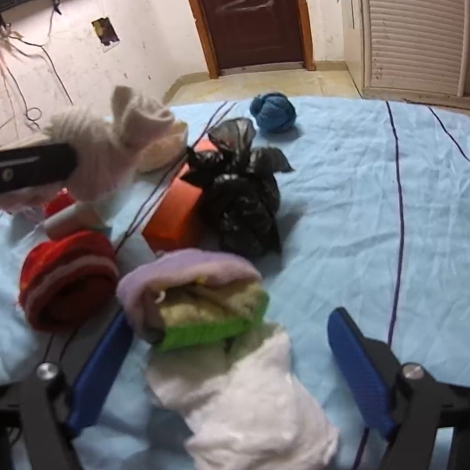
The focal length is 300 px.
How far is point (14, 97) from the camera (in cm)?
85.8
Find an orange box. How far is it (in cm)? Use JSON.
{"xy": [175, 226], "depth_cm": 15.5}
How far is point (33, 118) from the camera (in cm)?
97.8
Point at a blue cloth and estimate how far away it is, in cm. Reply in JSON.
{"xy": [274, 113], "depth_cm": 21.8}
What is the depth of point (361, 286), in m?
0.135
